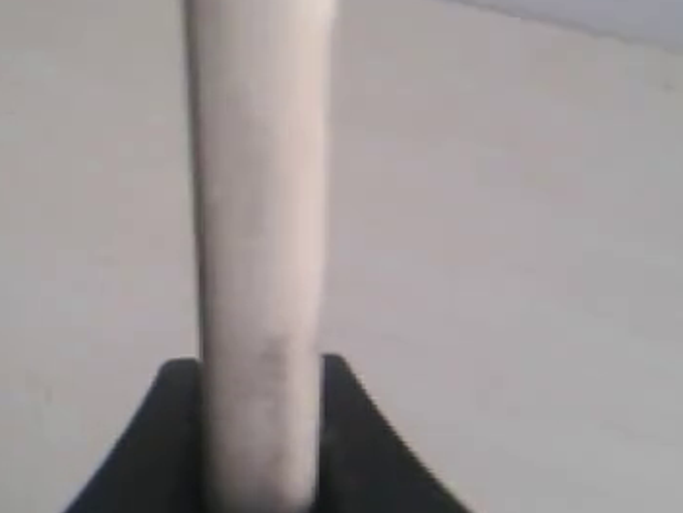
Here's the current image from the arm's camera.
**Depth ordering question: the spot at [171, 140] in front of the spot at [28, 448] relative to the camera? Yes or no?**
no

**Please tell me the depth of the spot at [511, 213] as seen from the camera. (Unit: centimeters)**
around 43.5 cm

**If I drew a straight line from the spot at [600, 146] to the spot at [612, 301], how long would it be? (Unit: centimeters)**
around 8.0 cm

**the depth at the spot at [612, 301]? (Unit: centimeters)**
around 41.3 cm

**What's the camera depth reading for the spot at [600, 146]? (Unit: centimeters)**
around 45.3 cm

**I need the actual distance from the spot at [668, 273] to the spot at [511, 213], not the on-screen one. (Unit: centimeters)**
around 6.7 cm

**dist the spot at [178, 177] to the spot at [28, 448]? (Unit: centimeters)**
around 14.1 cm

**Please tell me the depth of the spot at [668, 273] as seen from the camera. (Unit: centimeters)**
around 41.8 cm

